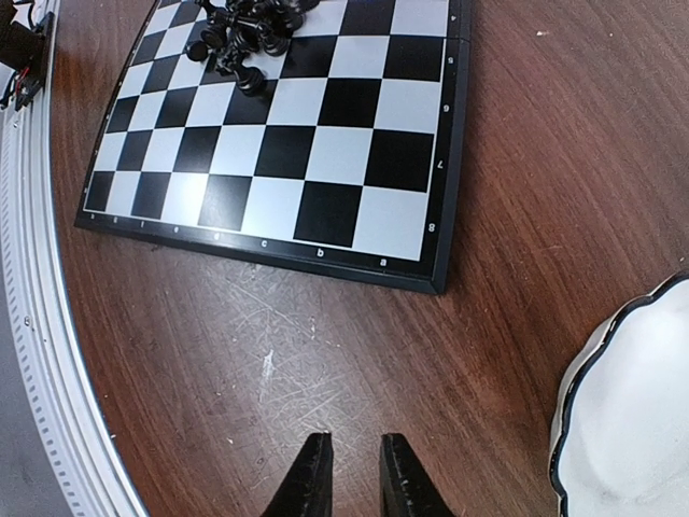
1. distance from camera to the spot at (502, 385)? Use cm.
16.5
2. Is it more than 10 cm from the camera to the spot at (546, 171)?
Yes
3. Determine whether the spot at (225, 402) is positioned farther from the camera than the spot at (602, 414).
Yes
4. Check whether the distance from the camera to the spot at (364, 463) exceeds 40 cm.
No
